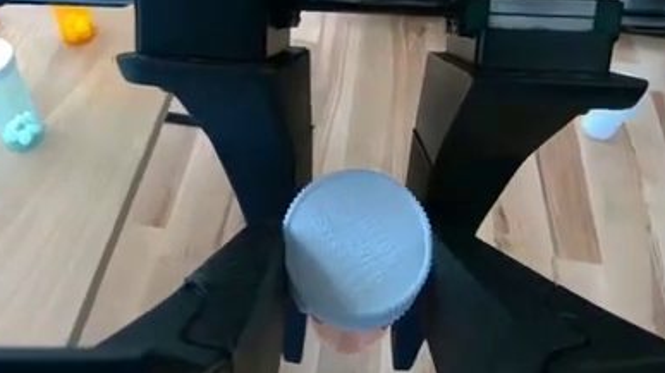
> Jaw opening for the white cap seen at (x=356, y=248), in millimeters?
25
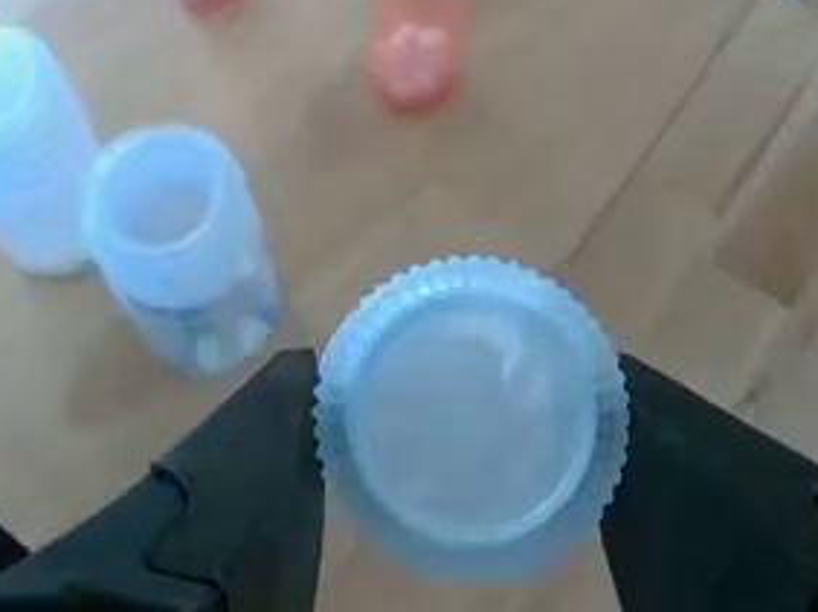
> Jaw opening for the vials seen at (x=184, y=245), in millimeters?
31
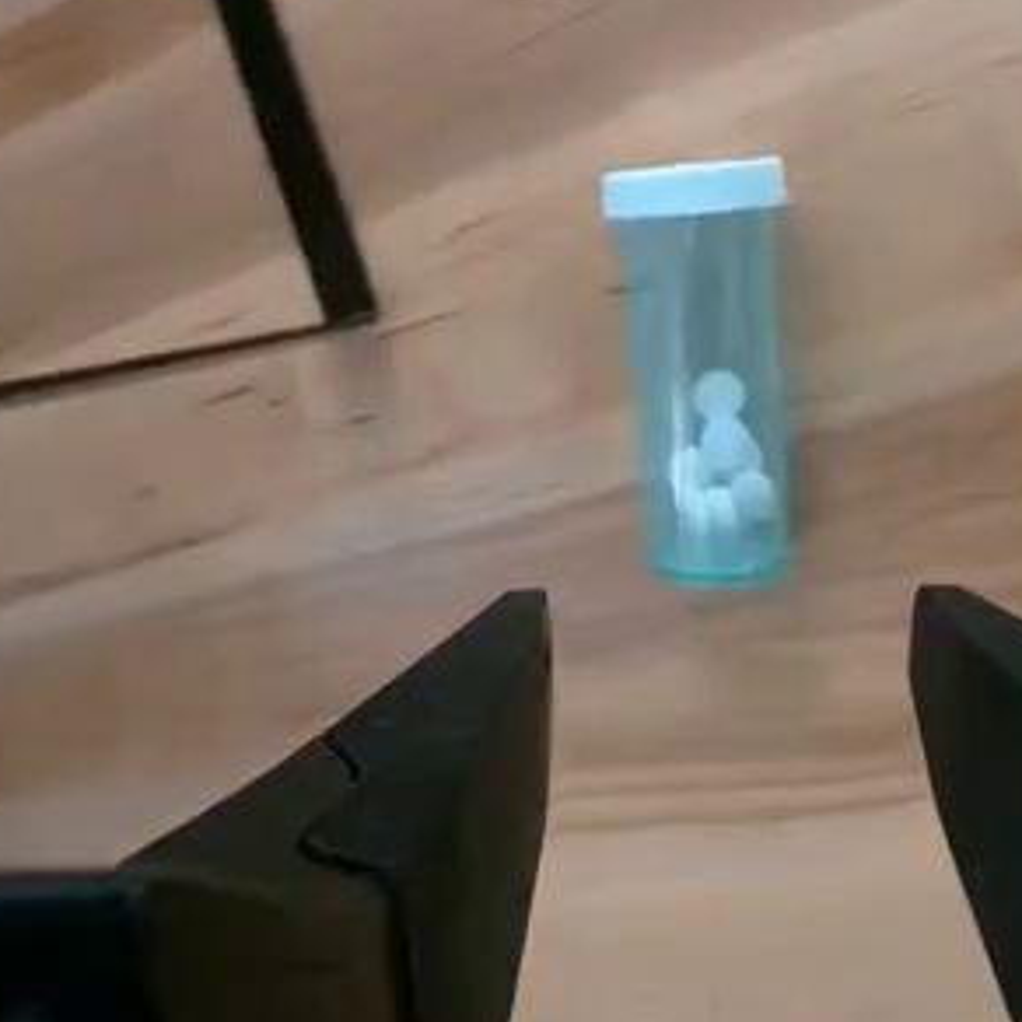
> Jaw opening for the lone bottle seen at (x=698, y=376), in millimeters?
24
